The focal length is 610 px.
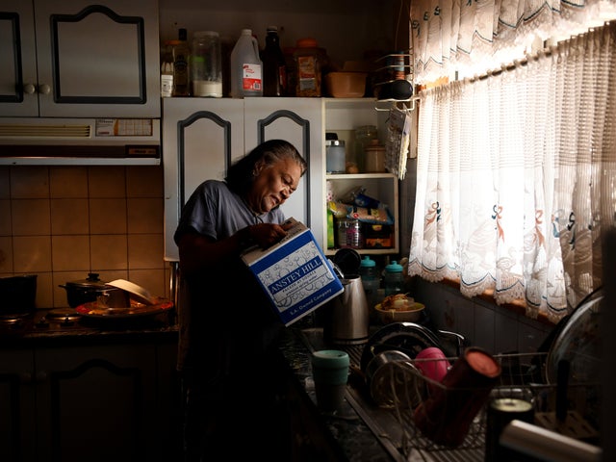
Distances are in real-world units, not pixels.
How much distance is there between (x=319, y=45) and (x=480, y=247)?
1365 millimetres

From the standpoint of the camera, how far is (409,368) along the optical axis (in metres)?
1.11

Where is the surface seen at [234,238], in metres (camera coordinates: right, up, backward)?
(-0.20, -0.02, -1.65)

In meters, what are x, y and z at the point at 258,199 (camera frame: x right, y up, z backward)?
(-0.15, 0.10, -1.89)

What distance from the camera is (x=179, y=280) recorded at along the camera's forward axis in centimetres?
229

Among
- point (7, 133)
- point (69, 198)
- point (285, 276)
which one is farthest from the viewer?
point (69, 198)

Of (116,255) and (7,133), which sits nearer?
(7,133)

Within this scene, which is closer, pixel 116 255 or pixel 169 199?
pixel 169 199

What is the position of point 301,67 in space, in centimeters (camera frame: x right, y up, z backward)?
(-2, 65, -240)

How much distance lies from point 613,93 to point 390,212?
4.40 feet

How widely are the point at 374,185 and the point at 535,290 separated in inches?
49.0

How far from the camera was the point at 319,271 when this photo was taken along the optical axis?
1.62 meters

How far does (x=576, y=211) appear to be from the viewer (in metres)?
1.27

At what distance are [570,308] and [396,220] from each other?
1193 millimetres

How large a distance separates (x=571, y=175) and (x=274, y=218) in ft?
3.25

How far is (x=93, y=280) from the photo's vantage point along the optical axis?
8.09 feet

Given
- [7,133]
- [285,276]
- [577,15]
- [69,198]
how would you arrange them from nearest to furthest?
[577,15] → [285,276] → [7,133] → [69,198]

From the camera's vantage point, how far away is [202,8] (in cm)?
257

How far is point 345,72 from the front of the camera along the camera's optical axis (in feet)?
7.86

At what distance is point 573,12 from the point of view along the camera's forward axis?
123cm

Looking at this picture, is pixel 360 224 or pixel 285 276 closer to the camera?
pixel 285 276

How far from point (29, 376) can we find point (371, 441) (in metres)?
1.55

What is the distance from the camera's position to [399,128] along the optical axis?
2.24 m
